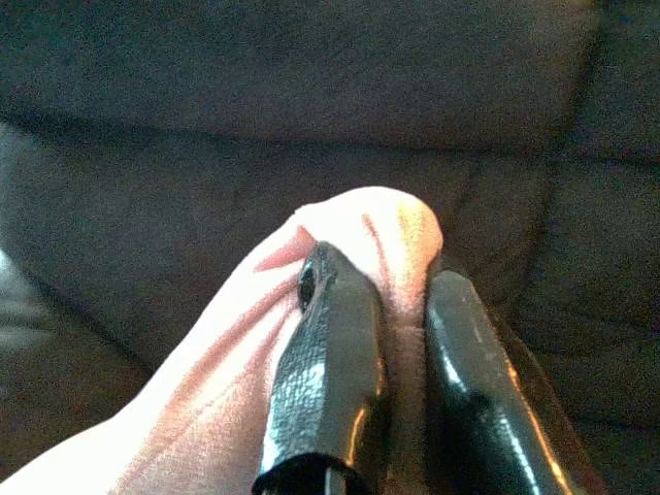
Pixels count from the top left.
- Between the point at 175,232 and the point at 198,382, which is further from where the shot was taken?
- The point at 175,232
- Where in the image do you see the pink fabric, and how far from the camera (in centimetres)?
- 397,242, 8.0 centimetres
